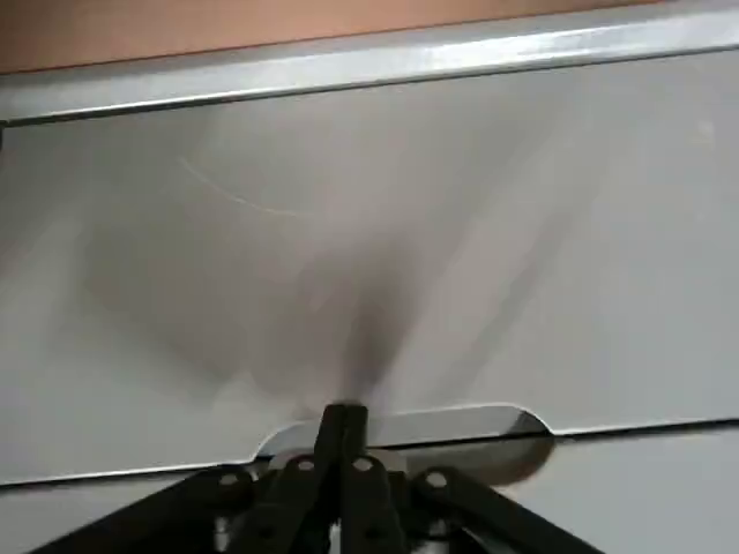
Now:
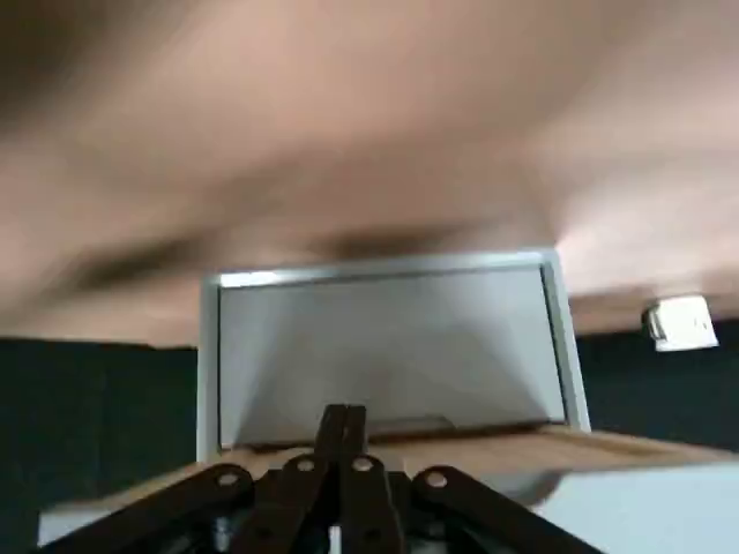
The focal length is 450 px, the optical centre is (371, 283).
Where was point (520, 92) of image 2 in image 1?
out of view
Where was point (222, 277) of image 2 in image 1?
out of view
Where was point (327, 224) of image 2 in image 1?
out of view
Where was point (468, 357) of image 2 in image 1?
[541, 266]
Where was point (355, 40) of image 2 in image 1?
out of view
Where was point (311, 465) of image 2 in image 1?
on the gripper
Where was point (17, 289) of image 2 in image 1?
out of view
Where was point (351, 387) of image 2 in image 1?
[259, 343]
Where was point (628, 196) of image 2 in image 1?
out of view
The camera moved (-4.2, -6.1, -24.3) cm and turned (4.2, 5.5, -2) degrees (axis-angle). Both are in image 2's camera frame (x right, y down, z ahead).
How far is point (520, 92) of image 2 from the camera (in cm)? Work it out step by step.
Same point in image 1: out of view, so can't triangulate
Depth ≈ 19.8 cm
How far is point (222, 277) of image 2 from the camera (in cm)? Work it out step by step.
Same point in image 1: out of view, so can't triangulate
Depth ≈ 42.3 cm
